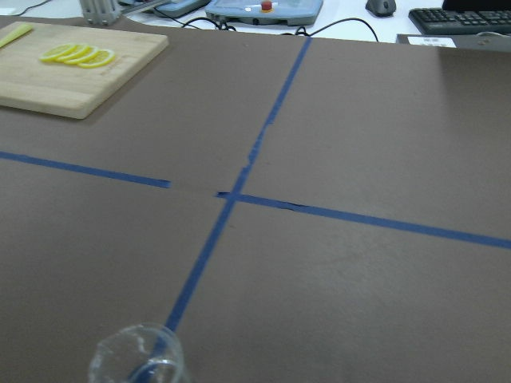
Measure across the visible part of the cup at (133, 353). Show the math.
Physical size: about 6.5 cm
Opposite edges: (95, 353), (182, 353)
Size in pixels = 182 - 95 = 87 px
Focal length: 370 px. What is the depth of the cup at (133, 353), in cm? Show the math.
Distance from the camera = focal length * physical size / size in pixels = 370 * 6.5 / 87 = 27.6 cm
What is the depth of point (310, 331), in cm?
27.4
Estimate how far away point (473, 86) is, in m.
0.468
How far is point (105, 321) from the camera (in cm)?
28.8
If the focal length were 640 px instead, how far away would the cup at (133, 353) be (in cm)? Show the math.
Distance from the camera = focal length * physical size / size in pixels = 640 * 6.5 / 87 = 47.8 cm
